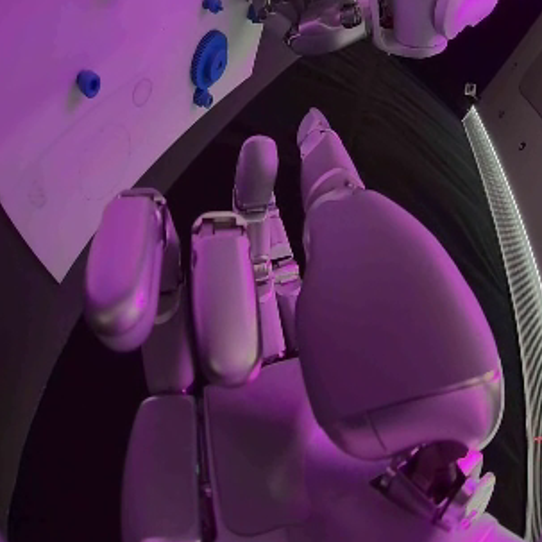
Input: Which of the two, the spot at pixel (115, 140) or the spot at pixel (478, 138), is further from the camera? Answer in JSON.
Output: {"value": "spot at pixel (478, 138)"}
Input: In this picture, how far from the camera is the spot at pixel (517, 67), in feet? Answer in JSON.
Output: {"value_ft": 4.1}
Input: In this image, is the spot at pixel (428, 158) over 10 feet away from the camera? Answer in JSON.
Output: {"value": false}
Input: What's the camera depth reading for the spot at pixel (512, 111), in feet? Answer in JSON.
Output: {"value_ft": 4.3}
